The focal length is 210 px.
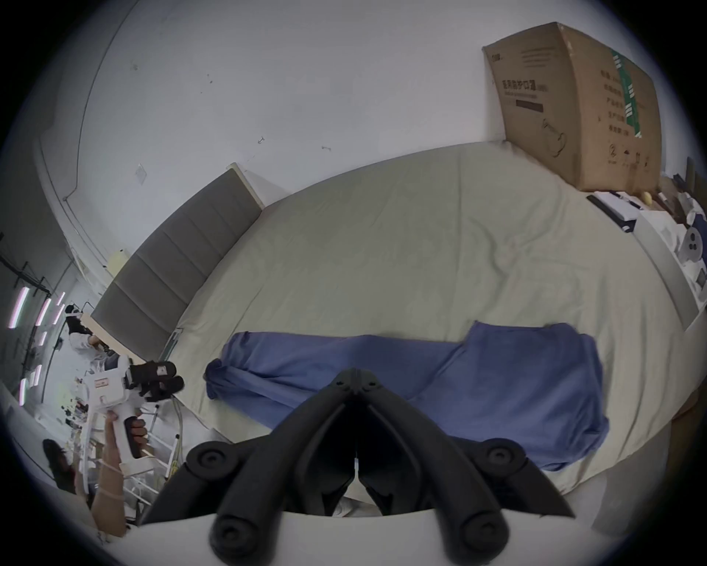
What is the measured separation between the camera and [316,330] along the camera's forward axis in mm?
367

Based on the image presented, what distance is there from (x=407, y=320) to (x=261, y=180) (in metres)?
1.29

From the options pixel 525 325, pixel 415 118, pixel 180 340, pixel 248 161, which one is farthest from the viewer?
pixel 248 161

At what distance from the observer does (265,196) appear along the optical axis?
124.3 cm

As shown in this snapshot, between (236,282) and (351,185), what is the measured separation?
0.60 m

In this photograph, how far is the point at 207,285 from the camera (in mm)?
781

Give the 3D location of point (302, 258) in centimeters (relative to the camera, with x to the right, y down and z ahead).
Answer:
(-14.0, -6.8, 55.9)

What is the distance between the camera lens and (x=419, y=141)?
844 mm

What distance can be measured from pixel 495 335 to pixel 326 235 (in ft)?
1.61

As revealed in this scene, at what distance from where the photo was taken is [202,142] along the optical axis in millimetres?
935

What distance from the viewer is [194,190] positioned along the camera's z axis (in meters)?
1.23

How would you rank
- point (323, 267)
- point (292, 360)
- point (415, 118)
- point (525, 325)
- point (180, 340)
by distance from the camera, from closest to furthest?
point (525, 325)
point (292, 360)
point (323, 267)
point (180, 340)
point (415, 118)

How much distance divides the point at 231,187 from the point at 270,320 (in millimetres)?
1032

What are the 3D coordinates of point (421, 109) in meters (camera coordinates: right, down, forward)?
(0.316, -0.805, 0.721)

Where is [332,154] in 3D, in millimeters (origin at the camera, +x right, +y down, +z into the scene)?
(-111, -688, 978)

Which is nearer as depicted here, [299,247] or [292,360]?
[292,360]

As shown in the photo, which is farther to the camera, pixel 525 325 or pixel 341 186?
pixel 341 186

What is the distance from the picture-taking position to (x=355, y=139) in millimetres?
897

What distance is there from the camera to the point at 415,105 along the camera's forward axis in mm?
712

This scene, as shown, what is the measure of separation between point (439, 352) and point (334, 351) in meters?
0.15

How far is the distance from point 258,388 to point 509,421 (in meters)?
0.36

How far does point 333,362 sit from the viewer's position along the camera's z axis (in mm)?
295

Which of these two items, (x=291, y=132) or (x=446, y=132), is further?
(x=291, y=132)
